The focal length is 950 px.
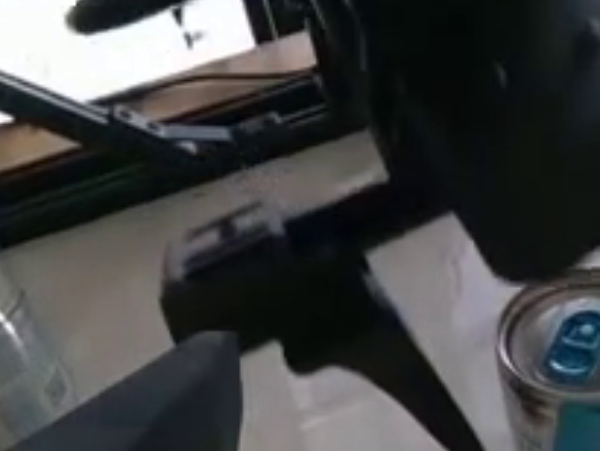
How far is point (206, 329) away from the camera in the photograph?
22.6 centimetres

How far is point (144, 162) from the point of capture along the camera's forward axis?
627 mm

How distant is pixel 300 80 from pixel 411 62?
0.481m

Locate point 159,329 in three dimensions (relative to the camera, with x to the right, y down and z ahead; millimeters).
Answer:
(-75, 57, 530)

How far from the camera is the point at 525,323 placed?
0.271 meters

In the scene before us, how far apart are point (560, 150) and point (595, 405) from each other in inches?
4.28

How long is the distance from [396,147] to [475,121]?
0.042 m

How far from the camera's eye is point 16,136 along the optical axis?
0.750 meters

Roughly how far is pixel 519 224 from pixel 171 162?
0.466 meters

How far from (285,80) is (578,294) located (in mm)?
449

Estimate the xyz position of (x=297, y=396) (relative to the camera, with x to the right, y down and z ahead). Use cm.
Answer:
(0.0, 8.2, 46.2)

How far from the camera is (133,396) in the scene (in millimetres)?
88

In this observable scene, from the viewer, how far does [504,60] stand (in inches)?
7.37

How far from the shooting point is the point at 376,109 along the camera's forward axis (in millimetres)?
224

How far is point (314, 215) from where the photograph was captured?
0.242 meters

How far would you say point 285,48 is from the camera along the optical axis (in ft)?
2.486

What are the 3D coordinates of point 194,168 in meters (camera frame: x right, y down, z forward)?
(-0.067, -0.038, 0.634)
